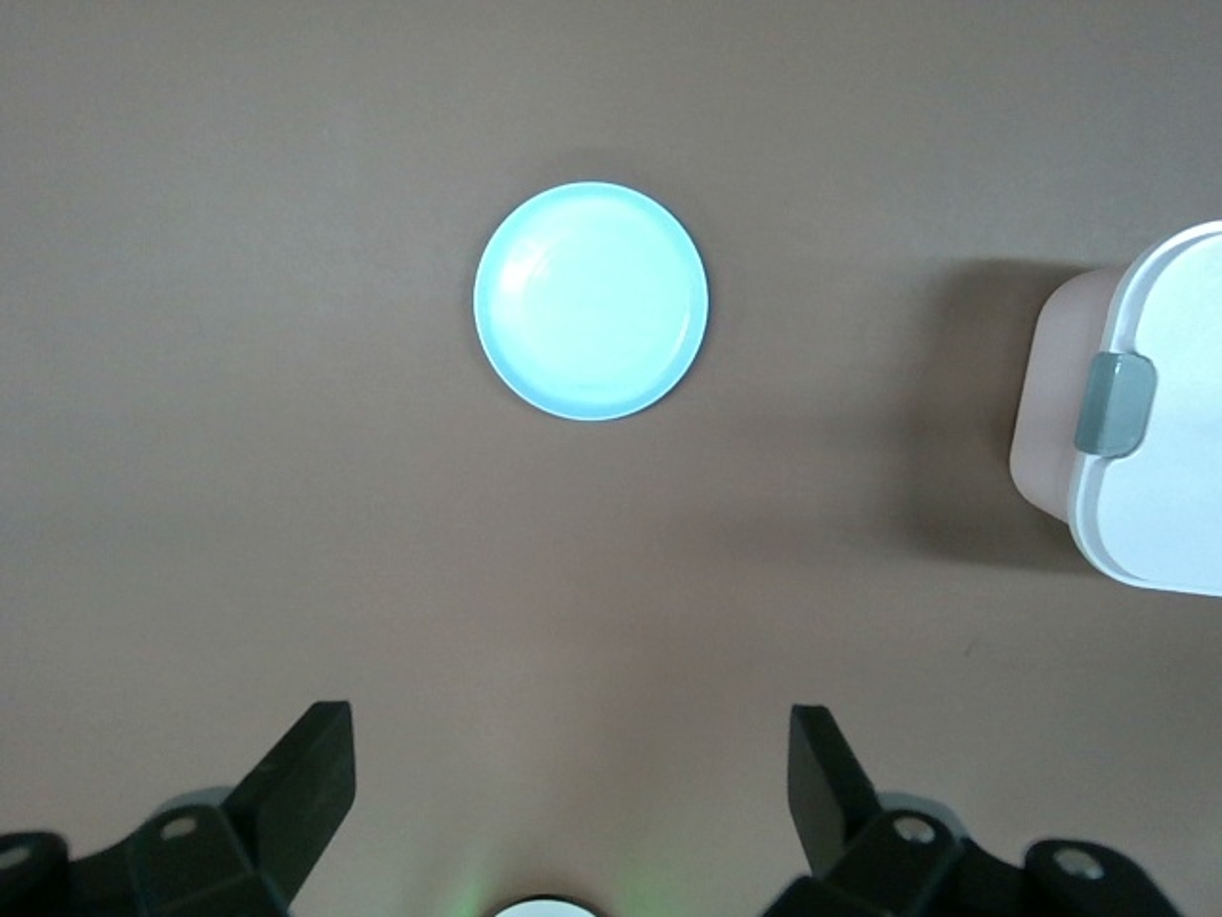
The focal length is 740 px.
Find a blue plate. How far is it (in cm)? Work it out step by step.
Pixel: (592, 287)
Edges: (591, 184), (591, 419)
Apparent span = 419 - 184 = 235 px
Actual span ≈ 18.4 cm
Distance = focal length * actual span / apparent span = 740 * 18.4 / 235 = 57.9 cm
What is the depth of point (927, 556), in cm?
64.5
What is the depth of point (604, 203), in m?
0.58
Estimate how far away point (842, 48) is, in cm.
56.7
